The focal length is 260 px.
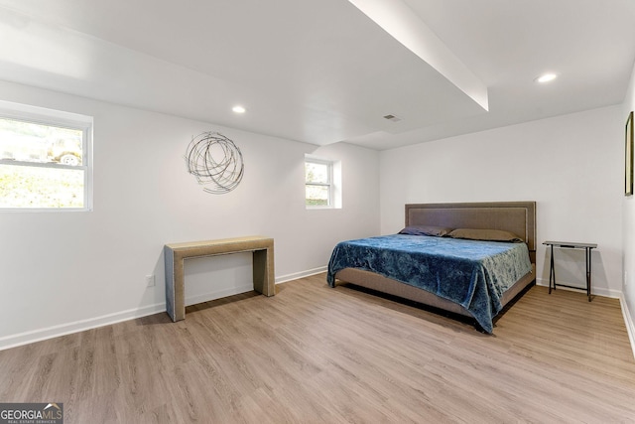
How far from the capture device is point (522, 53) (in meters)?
2.13

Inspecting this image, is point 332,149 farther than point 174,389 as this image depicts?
Yes

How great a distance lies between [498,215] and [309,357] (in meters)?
3.80

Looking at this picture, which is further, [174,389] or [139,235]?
[139,235]

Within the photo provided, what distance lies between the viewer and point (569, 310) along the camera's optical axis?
294 cm

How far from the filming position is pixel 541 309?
2.98m

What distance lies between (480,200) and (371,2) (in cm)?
404

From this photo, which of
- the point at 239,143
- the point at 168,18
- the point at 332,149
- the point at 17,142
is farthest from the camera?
the point at 332,149

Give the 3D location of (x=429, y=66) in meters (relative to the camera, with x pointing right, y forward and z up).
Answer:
(0.80, 1.87, 1.04)

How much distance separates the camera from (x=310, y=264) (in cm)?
463

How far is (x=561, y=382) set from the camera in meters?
1.76

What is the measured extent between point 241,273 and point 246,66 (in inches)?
109

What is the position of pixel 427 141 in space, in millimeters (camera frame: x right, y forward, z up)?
(2124, 5078, 1365)

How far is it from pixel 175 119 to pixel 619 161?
18.1 feet

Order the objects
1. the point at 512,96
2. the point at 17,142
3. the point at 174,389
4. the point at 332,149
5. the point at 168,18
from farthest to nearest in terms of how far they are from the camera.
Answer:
the point at 332,149, the point at 512,96, the point at 17,142, the point at 174,389, the point at 168,18

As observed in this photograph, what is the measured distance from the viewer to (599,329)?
248cm

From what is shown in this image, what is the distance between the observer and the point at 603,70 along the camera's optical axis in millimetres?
2416

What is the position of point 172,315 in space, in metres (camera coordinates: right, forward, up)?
(-1.59, 2.87, -1.13)

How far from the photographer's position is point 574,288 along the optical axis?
3414 mm

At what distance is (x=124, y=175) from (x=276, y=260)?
89.2 inches

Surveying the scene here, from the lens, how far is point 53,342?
240 cm

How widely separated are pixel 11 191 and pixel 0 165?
0.24 metres

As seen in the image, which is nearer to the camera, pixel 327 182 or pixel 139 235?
pixel 139 235
